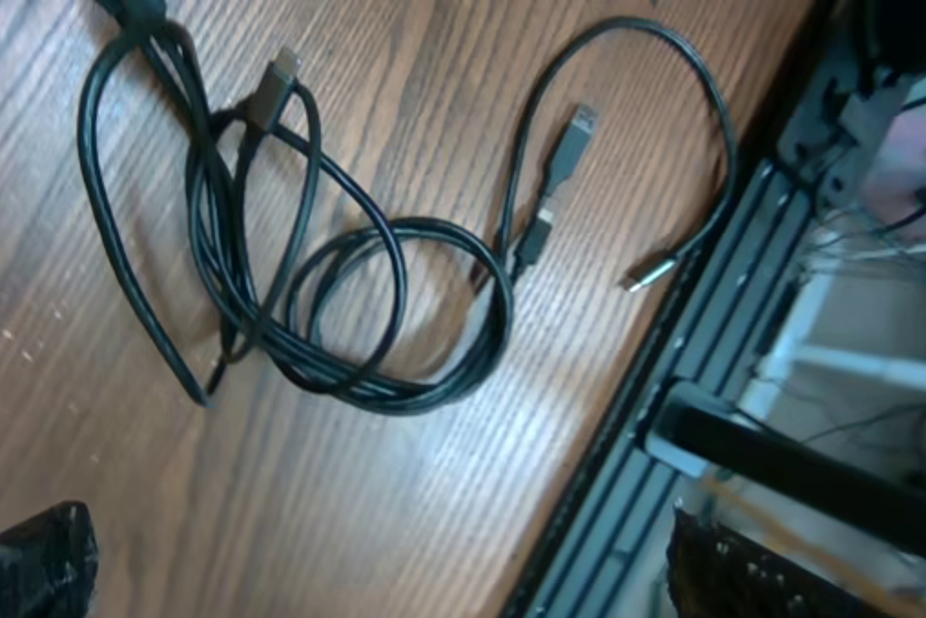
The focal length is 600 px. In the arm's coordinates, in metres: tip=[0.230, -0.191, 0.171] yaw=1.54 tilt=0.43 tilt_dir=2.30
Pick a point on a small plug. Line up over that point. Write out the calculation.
Small plug: at (274, 90)
Where the gripper would land: (266, 345)
Gap right in the image ≈ 0.003 m
Gap up in the image ≈ 0.100 m
Image right, in the arm's axes = (cos(yaw), sin(yaw)) = (cos(1.54), sin(1.54)) = (0.031, 1.000)
Image up, in the arm's axes = (-sin(yaw), cos(yaw)) = (-1.000, 0.031)
Move = gap right × image right + gap up × image up = 0.003 × (0.031, 1.000) + 0.100 × (-1.000, 0.031) = (-0.100, 0.006) m
Goal = tip + move = (0.230, -0.191) + (-0.100, 0.006) = (0.130, -0.185) m
Distance to move = √((-0.100)² + 0.006²) = 0.100 m
Lined up before moving (within 0.02 m)? 0.100 ≥ 0.02, so no
